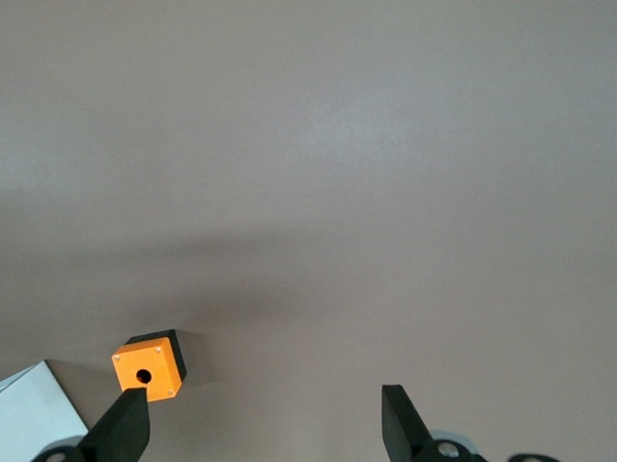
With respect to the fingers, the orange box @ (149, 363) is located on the left.
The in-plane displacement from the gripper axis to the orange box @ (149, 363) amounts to 179 mm left and 140 mm down.
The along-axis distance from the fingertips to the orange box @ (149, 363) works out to 360 mm.
